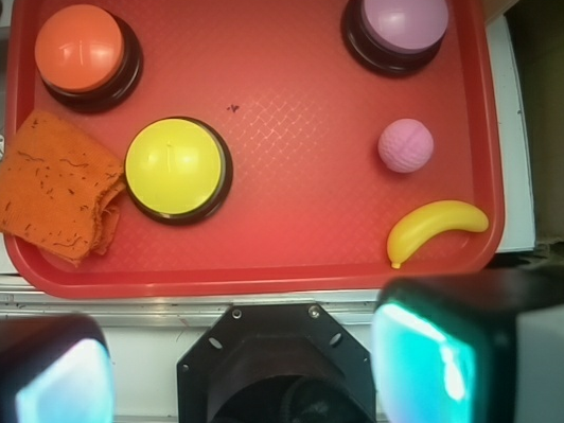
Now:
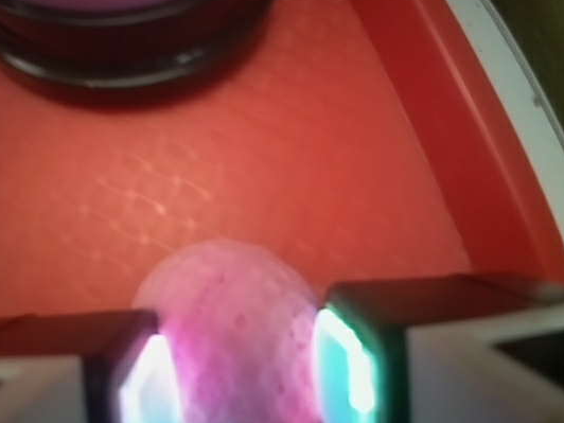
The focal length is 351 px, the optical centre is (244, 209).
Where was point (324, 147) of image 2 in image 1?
[442, 108]
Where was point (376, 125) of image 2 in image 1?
[462, 106]
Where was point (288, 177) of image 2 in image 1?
[427, 113]
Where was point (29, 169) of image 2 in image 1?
[355, 87]
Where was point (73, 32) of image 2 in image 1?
[387, 55]
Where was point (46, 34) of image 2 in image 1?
[379, 53]
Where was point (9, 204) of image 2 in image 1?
[348, 96]
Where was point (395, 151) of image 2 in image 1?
[465, 116]
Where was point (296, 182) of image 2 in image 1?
[429, 116]
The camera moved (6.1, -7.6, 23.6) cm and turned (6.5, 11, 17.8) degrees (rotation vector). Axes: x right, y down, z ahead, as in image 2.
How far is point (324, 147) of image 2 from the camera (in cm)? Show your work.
Same point in image 1: (442, 108)
Lens distortion: too large to triangulate
Estimated depth ~ 10.3 cm
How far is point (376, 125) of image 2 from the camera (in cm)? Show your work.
Same point in image 1: (462, 106)
Lens distortion: too large to triangulate
Estimated depth ~ 10.7 cm
